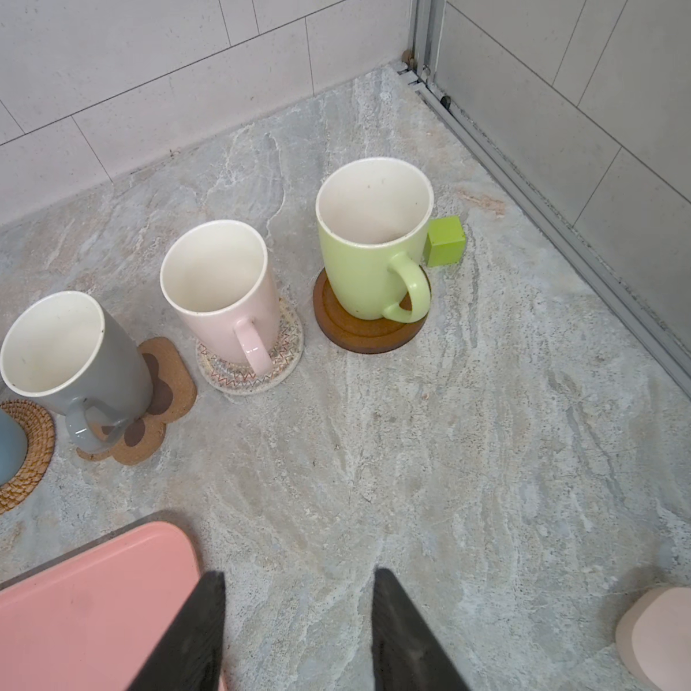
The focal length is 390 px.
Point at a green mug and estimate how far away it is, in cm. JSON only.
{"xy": [376, 194], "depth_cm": 31.3}
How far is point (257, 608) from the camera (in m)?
0.287
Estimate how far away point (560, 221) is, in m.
0.429
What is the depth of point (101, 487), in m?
0.348
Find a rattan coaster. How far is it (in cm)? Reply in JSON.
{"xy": [33, 418], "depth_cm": 38.3}
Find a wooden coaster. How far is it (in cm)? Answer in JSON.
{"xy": [361, 336], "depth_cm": 35.2}
